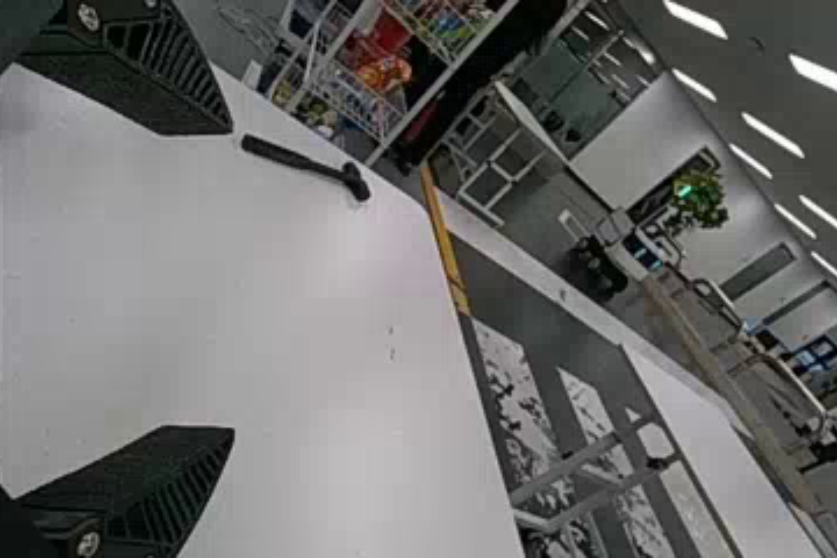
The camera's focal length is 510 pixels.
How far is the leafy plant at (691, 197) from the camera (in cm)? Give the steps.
Real size ~ 82.3 cm
Endpoints: (687, 174), (698, 226)
Size in the image = sqrt((698 - 687)**2 + (226 - 174)**2) = 53 px
Distance from the camera = focal length * real size / size in the image = 510 * 82.3 / 53 = 791.9 cm
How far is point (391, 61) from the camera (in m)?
1.527
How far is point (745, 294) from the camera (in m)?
8.588
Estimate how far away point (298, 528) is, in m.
0.347
